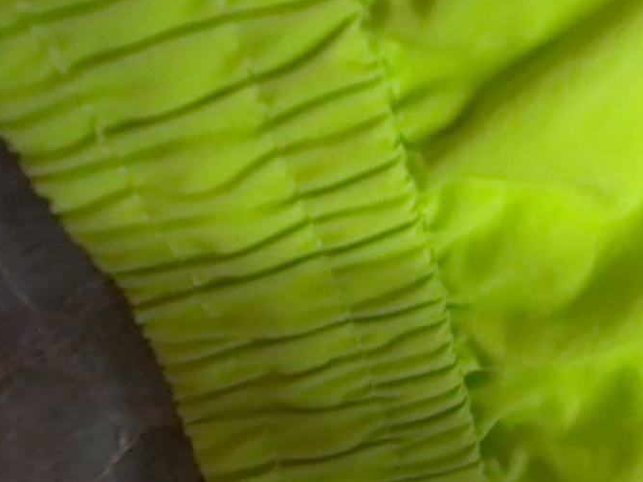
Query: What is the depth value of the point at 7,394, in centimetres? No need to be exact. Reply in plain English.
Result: In camera coordinates, the point at 7,394 has a depth of 12 cm.
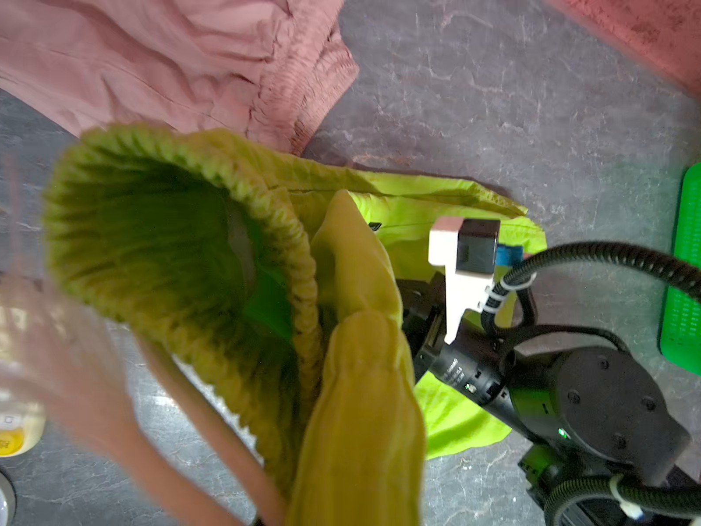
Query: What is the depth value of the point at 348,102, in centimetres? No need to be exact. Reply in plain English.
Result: In camera coordinates, the point at 348,102 has a depth of 32 cm.
